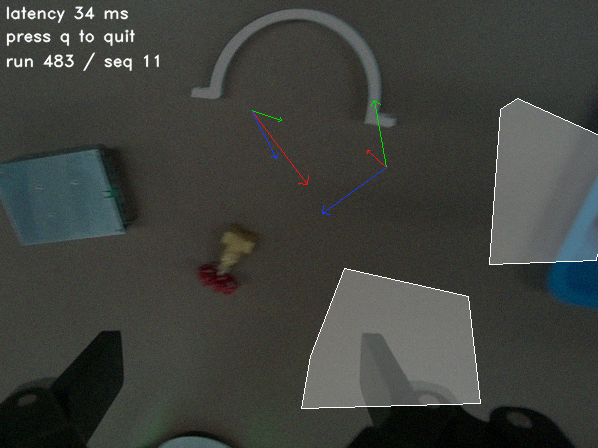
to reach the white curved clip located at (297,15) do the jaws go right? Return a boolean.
true
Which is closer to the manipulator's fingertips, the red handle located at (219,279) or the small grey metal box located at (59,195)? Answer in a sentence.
It's the red handle.
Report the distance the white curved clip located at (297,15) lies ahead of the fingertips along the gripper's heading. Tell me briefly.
Around 21.7 cm to go.
